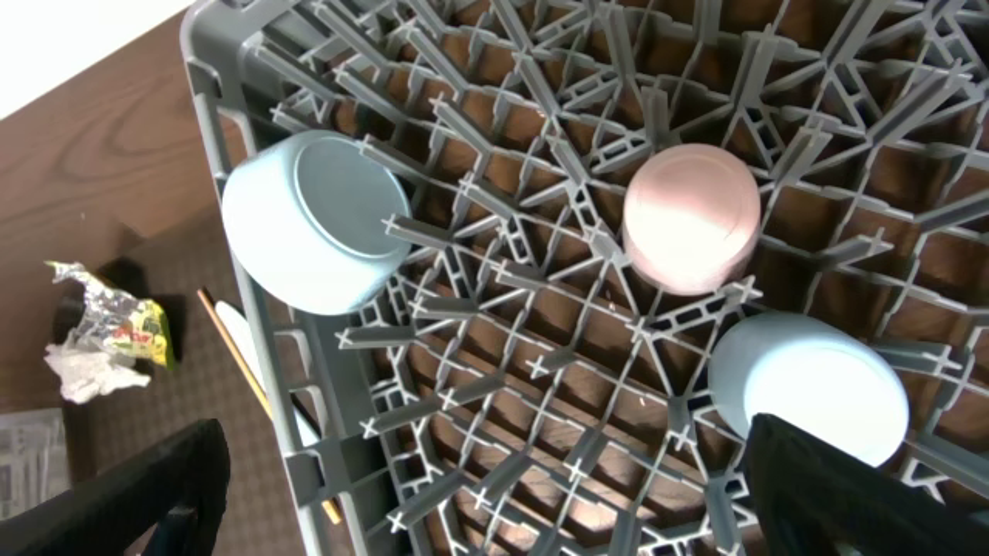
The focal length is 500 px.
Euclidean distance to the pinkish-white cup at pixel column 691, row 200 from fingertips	6.6 in
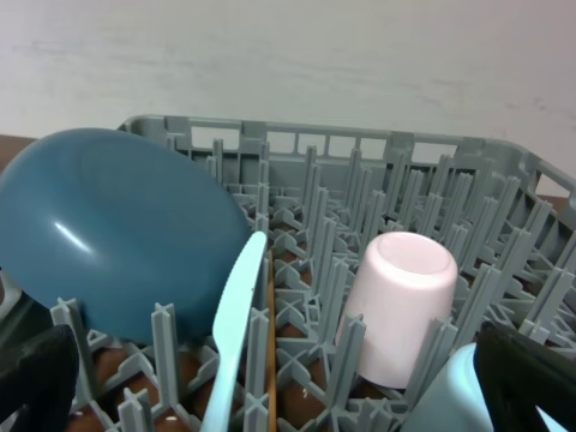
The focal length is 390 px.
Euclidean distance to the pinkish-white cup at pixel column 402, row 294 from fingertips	6.1 in
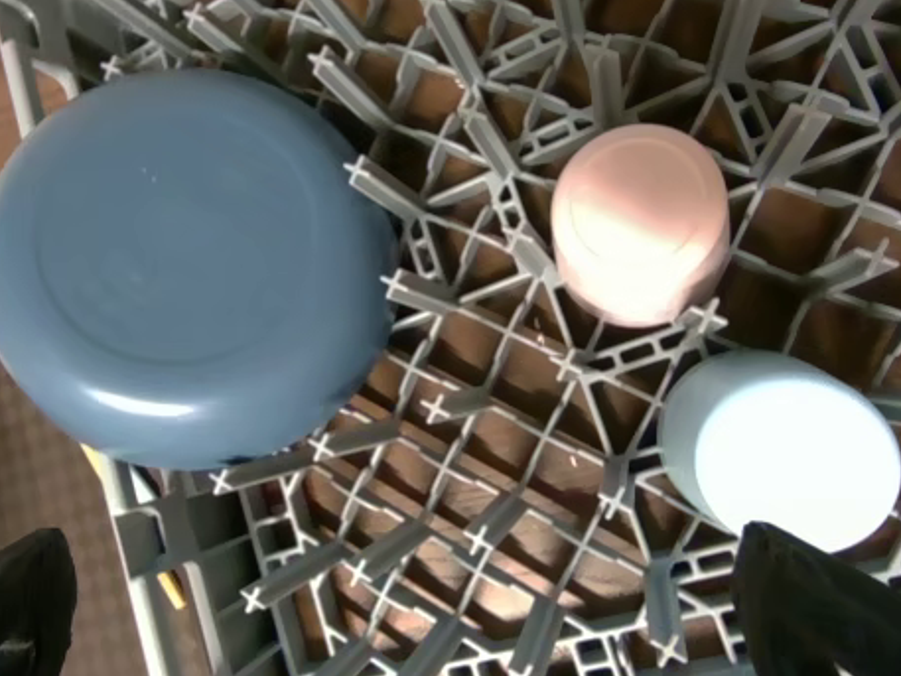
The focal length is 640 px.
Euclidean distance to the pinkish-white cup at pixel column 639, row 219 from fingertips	6.4 in
